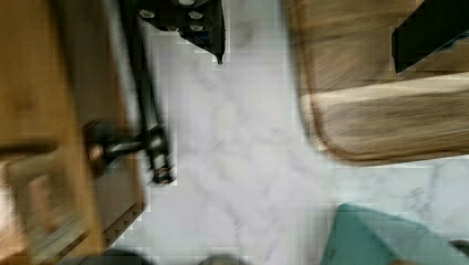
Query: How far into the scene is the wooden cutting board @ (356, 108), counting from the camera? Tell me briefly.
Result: Around 0.374 m.
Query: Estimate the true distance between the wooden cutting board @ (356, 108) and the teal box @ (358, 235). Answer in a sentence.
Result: They're about 0.133 m apart.
